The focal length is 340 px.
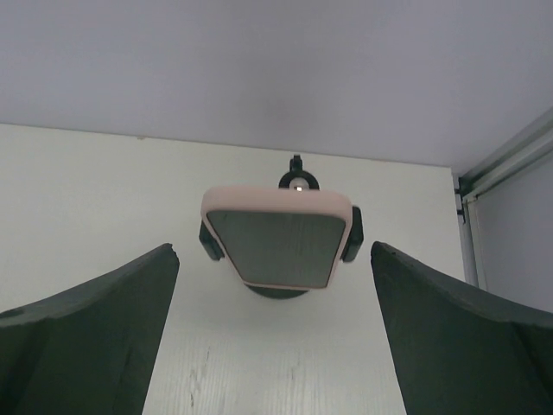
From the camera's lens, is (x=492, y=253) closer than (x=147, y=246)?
No

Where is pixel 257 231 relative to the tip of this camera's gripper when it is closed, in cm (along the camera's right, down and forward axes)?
(-0.9, -0.8, 2.2)

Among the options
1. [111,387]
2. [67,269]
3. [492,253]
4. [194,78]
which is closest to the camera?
[111,387]

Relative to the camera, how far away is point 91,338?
0.082m

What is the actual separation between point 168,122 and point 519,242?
43.1 cm

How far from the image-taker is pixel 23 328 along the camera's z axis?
6.3 cm

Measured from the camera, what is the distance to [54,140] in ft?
1.373

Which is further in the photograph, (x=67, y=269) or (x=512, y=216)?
(x=512, y=216)

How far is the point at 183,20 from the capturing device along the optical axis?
0.890 feet

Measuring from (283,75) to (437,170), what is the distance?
24.9 centimetres

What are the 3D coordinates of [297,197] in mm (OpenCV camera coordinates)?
(9, -6, 149)

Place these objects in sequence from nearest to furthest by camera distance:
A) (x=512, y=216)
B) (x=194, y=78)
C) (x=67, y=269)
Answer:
(x=194, y=78) < (x=67, y=269) < (x=512, y=216)

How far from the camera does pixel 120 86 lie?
348 mm

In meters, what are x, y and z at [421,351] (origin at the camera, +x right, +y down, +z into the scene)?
(0.043, 0.042, 0.100)

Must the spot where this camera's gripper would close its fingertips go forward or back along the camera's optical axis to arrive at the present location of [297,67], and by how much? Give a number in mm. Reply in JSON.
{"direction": "forward", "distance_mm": 160}

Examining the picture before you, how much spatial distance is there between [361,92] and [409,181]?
15.3 cm

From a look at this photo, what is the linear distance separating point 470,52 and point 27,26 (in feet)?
1.240

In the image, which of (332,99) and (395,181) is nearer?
(332,99)

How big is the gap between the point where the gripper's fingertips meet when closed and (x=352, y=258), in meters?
0.074

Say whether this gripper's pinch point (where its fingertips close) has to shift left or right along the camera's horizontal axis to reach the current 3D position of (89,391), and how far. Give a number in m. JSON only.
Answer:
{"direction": "left", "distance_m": 0.045}

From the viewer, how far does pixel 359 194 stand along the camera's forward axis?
0.419 metres

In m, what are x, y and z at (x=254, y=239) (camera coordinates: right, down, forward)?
(-0.012, 0.015, 0.183)

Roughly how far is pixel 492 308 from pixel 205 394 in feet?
1.050

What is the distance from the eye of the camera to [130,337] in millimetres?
103

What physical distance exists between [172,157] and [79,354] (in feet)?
1.203

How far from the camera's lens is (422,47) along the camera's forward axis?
280 mm

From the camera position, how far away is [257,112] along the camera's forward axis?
374mm
